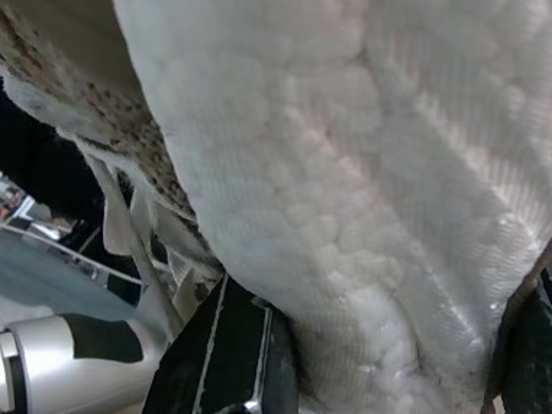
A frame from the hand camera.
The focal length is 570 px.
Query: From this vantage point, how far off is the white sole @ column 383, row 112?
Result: The white sole @ column 383, row 112 sits about 0.054 meters away.
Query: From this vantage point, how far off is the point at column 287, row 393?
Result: The point at column 287, row 393 sits about 0.071 meters away.
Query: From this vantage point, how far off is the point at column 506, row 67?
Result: The point at column 506, row 67 sits about 0.050 meters away.
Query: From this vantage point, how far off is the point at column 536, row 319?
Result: The point at column 536, row 319 sits about 0.065 meters away.
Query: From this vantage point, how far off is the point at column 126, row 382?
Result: The point at column 126, row 382 sits about 0.371 meters away.
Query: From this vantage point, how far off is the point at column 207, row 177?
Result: The point at column 207, row 177 sits about 0.061 meters away.
